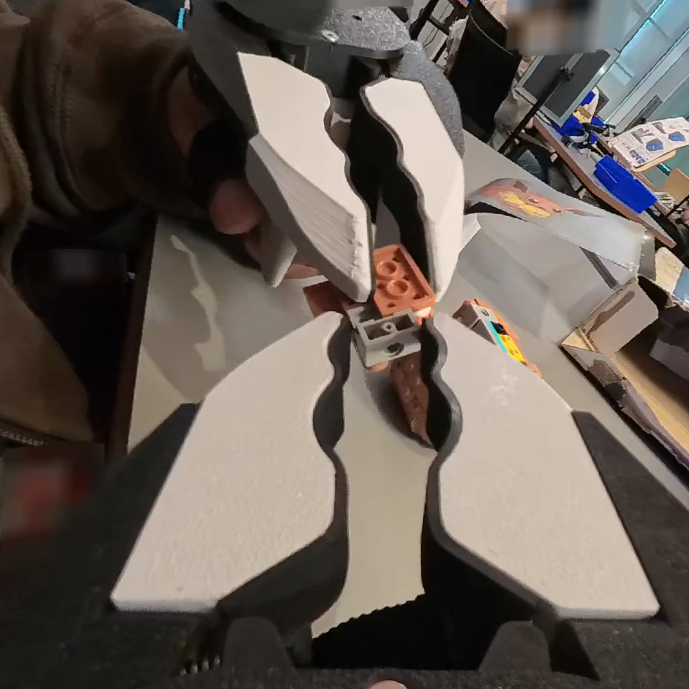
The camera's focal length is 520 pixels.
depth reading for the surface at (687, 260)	3.31 m
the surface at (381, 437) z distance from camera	0.24 m
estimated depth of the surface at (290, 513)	0.07 m
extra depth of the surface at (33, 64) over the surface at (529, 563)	0.16 m
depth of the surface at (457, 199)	0.16 m
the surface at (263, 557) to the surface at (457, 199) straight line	0.13 m
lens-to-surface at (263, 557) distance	0.07 m
